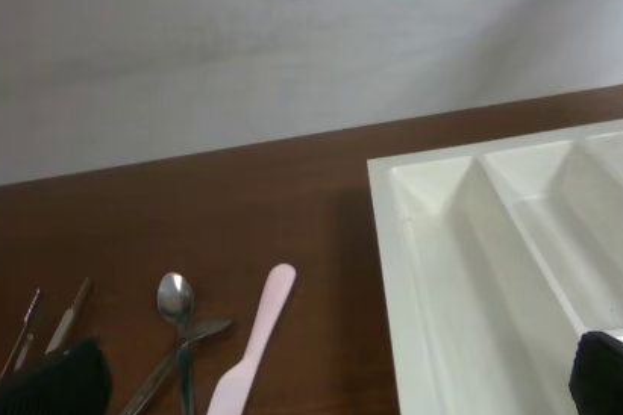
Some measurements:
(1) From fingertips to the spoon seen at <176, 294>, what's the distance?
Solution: 305 millimetres.
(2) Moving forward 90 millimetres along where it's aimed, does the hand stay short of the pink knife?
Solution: Yes.
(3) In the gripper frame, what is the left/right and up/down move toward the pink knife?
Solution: Left 70 millimetres and down 176 millimetres.
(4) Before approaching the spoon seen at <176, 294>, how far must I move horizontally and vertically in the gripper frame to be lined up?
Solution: Left 126 millimetres and down 162 millimetres.
